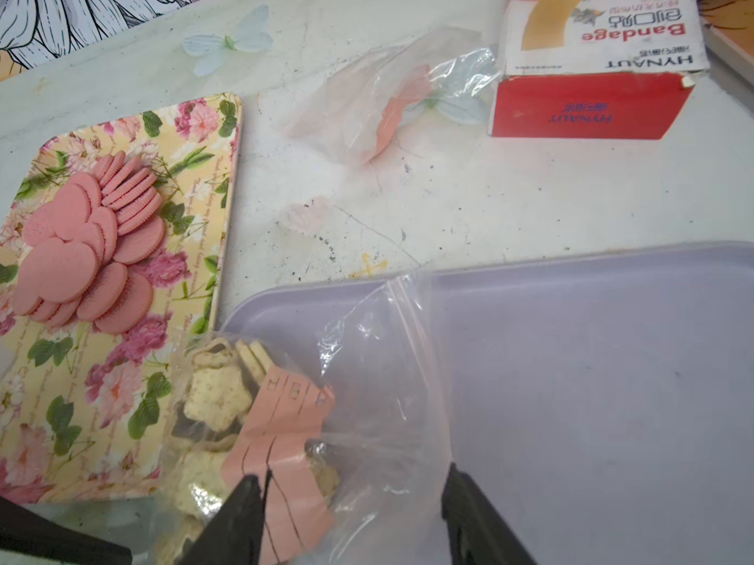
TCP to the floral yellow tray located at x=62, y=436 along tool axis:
9.8 centimeters.
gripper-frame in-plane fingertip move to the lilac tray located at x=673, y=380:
Right: 15.0 centimeters, then down: 2.8 centimeters.
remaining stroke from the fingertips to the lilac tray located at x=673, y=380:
7.3 centimeters.
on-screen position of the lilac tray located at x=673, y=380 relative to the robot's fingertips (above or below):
Above.
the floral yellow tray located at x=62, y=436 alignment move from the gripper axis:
Left: 18.2 centimeters, then down: 9.3 centimeters.
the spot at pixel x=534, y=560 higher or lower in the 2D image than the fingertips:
Lower.
